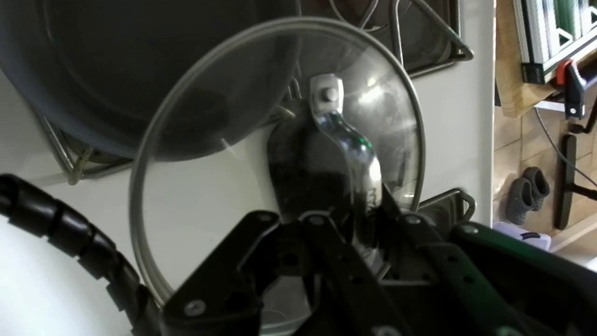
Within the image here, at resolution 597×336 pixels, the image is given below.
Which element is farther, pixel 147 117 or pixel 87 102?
pixel 147 117

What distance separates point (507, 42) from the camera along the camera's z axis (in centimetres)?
59.0

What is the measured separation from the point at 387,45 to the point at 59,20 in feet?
0.95

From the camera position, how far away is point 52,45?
0.23 metres

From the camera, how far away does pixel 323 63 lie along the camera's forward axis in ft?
0.55

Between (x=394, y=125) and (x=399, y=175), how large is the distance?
0.096ft

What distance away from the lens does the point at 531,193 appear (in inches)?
76.36

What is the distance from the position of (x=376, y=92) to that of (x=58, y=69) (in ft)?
0.70

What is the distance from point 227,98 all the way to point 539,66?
2.058 ft

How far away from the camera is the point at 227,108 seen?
0.535 feet

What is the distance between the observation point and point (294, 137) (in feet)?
0.54

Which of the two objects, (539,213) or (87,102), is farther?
(539,213)

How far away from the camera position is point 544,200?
2.08 m

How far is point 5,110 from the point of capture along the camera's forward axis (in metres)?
0.28

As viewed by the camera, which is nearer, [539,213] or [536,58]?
[536,58]

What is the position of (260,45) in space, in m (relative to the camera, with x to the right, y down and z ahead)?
(-0.019, -0.056, 0.155)

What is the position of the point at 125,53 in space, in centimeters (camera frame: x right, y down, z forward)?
(-13.3, -8.7, 25.9)
